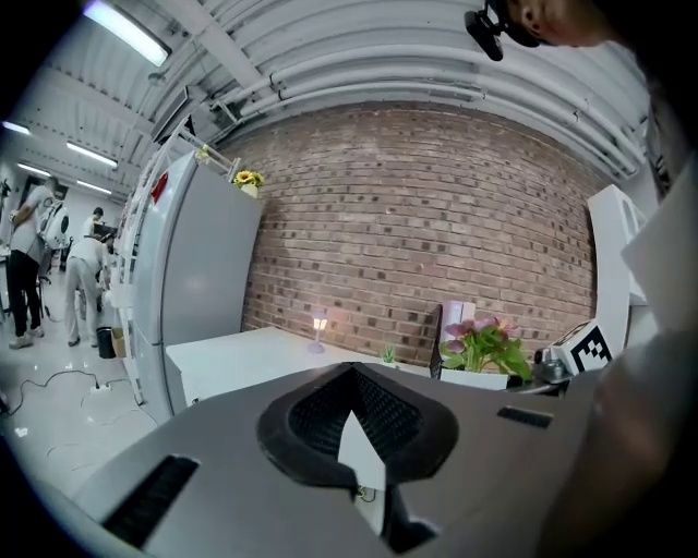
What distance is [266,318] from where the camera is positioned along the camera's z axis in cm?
97.2

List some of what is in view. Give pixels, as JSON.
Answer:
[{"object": "flowers", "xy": [486, 342]}]

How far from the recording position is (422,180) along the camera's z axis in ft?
2.630

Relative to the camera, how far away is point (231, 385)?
0.360m

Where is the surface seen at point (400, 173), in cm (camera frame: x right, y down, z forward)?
(29.9, -60.7, 83.7)

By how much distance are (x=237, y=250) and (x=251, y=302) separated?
36.9cm

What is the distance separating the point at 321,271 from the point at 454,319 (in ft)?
2.227

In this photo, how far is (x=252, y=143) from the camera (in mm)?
1266

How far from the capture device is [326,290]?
88.5cm

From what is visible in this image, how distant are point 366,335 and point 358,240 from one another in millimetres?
499

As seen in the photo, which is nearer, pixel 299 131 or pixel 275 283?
pixel 275 283

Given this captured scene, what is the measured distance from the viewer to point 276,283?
97.6 centimetres

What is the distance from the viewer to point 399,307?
779mm

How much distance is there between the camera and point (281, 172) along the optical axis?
3.524 ft

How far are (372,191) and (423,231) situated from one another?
370 millimetres

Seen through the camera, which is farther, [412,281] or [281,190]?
[281,190]

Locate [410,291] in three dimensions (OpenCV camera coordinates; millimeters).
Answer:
(300, 66, 772)
